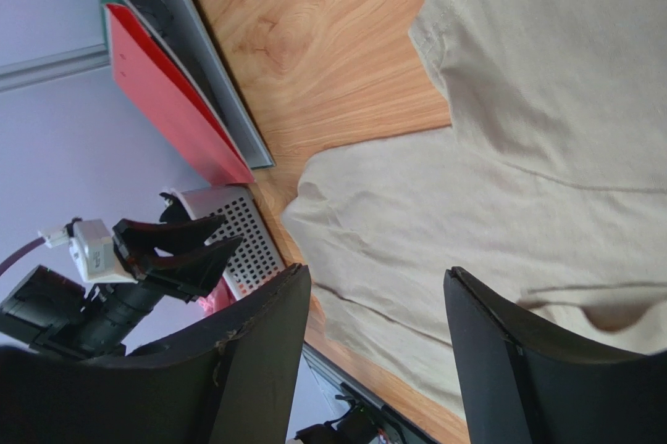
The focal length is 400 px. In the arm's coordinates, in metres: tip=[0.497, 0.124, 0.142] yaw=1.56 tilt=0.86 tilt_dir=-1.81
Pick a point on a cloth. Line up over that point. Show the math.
Cloth: pixel (583, 193)
Going straight down, the gripper lands at: (553, 151)
Error right in the image ≈ 0.022 m
Error up in the image ≈ -0.016 m
Image right, in the arm's axes = (cos(yaw), sin(yaw)) = (cos(1.56), sin(1.56)) = (0.011, 1.000)
Image up, in the arm's axes = (-sin(yaw), cos(yaw)) = (-1.000, 0.011)
Move = error right × image right + error up × image up = 0.022 × (0.011, 1.000) + (-0.016) × (-1.000, 0.011) = (0.016, 0.022) m
Target = tip + move = (0.497, 0.124) + (0.016, 0.022) = (0.513, 0.146) m
Distance to move = √(0.016² + 0.022²) = 0.027 m
Lined up already (within 0.02 m)? 0.027 ≥ 0.02, so no
